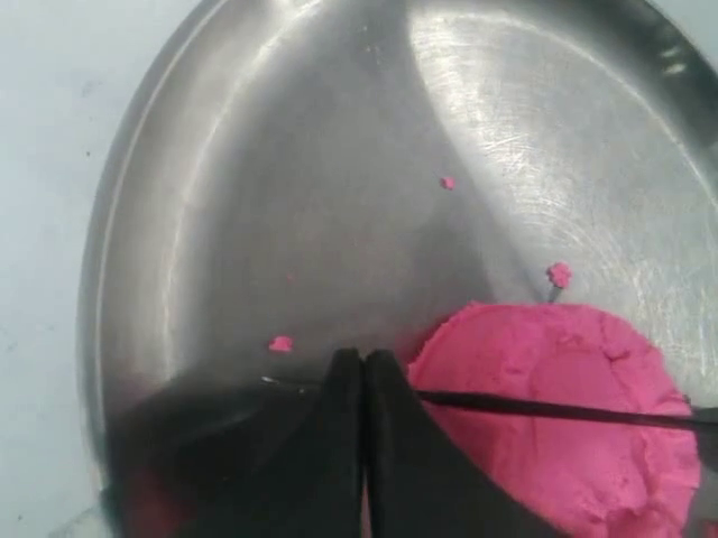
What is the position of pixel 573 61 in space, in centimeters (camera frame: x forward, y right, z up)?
(20.3, 7.9, 6.7)

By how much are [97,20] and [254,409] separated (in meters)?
0.10

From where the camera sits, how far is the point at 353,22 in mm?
165

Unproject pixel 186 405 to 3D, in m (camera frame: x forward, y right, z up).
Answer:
(0.123, -0.038, -0.036)

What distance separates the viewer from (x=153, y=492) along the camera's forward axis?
0.12 meters

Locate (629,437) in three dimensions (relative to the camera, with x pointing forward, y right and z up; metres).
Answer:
(0.133, 0.065, -0.046)

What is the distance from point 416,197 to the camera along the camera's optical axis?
16.1cm

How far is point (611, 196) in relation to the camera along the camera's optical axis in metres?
0.20

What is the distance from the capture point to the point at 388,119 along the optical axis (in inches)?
6.44

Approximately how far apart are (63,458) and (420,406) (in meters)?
0.07

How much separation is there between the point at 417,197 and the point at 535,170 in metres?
0.05

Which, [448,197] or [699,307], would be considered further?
[699,307]

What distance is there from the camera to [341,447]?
0.259ft

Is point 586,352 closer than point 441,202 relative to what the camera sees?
Yes

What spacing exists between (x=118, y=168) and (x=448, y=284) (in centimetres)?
9.1

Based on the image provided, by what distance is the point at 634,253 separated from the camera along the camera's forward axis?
19.4cm

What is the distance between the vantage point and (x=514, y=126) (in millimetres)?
184

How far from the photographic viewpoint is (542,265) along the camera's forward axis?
6.90 inches

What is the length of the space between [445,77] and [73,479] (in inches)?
5.76

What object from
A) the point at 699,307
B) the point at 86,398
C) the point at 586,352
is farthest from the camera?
the point at 699,307

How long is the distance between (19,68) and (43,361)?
65 mm

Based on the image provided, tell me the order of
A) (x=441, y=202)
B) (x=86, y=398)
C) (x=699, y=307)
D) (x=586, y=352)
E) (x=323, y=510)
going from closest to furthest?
(x=323, y=510) → (x=86, y=398) → (x=586, y=352) → (x=441, y=202) → (x=699, y=307)
